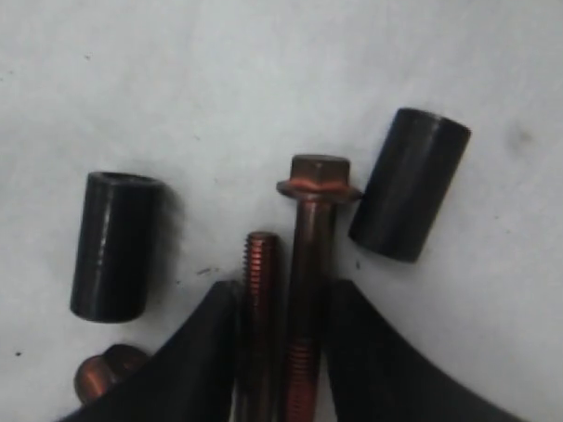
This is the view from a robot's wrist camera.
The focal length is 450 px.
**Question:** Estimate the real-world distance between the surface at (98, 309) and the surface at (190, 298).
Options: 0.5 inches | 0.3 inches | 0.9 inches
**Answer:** 0.9 inches

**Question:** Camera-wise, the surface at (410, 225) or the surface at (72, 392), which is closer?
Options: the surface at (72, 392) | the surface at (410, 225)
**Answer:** the surface at (410, 225)

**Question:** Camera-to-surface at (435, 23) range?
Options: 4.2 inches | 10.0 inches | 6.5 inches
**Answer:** 4.2 inches

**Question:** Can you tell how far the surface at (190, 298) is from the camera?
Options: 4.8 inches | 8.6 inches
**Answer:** 4.8 inches

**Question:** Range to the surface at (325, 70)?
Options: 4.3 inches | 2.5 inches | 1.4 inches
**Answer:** 4.3 inches

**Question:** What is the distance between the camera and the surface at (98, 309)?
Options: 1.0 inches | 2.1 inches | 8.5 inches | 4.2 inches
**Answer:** 4.2 inches

